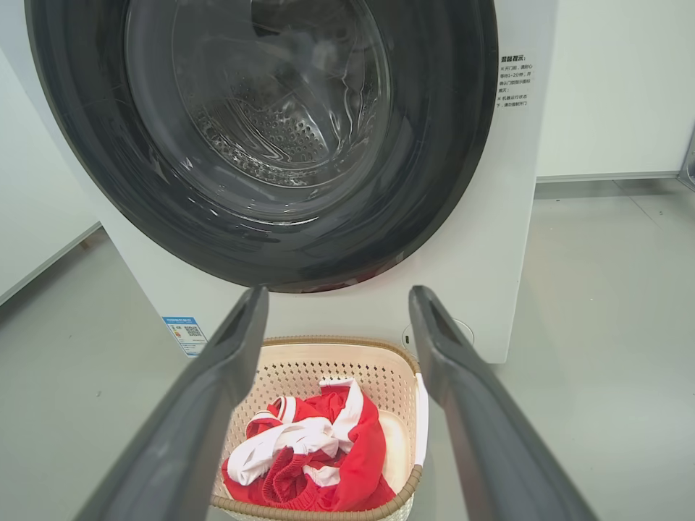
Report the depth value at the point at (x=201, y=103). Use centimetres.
48.2 centimetres
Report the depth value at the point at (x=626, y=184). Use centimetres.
112.4 centimetres
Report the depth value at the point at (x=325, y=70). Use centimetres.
43.7 centimetres
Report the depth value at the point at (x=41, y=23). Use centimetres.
38.1 centimetres
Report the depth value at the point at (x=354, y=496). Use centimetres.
39.2 centimetres
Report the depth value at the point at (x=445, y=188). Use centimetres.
41.8 centimetres
